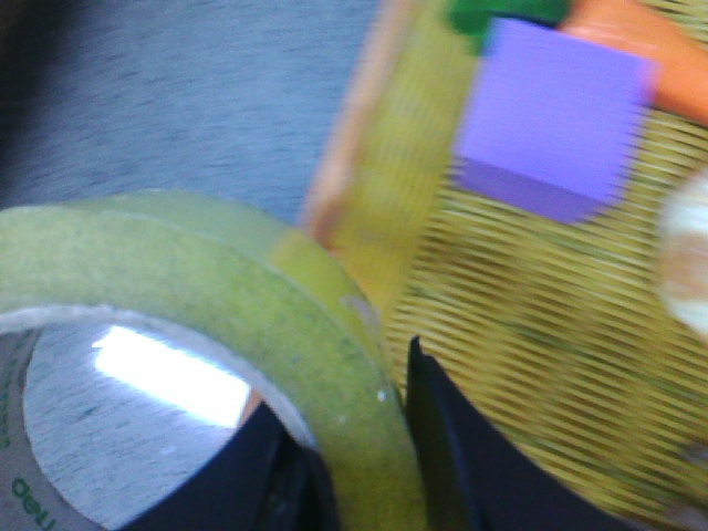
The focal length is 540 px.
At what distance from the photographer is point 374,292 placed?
0.251m

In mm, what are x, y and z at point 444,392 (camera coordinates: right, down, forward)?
(16, 24, 95)

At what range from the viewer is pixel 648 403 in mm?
258

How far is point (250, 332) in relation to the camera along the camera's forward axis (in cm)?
8.1

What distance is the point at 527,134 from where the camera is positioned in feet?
0.716

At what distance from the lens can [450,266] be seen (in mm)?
273

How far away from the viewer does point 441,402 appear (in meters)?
0.092

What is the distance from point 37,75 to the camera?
0.313 metres

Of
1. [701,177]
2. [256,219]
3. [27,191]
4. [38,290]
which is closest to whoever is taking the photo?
[38,290]

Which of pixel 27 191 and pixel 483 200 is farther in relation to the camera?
pixel 27 191

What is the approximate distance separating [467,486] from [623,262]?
0.767 ft

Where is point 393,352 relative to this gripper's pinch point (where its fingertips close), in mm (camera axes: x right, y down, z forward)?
(18, 17, 150)

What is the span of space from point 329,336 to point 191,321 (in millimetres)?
21

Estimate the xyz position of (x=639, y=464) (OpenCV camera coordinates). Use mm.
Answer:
(134, 98, 254)

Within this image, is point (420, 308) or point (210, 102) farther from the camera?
point (210, 102)

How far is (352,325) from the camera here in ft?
0.297

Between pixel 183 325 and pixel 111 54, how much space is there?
28.5 cm

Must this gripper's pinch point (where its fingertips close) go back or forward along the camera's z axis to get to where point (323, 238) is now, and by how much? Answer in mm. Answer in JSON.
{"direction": "forward", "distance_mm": 109}

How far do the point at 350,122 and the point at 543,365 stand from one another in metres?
0.148

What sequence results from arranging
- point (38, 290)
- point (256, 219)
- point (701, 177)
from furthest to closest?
1. point (701, 177)
2. point (256, 219)
3. point (38, 290)

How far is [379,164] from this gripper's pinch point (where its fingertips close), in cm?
14.3

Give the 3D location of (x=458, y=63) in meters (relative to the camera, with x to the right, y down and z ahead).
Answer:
(0.051, -0.089, 0.258)

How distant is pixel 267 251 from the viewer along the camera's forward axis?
0.089 m

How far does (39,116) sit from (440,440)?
12.27 inches

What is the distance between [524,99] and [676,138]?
0.346 ft

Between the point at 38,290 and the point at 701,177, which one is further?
the point at 701,177

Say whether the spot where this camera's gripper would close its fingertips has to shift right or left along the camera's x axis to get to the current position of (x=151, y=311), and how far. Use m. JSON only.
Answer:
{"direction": "left", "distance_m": 0.032}
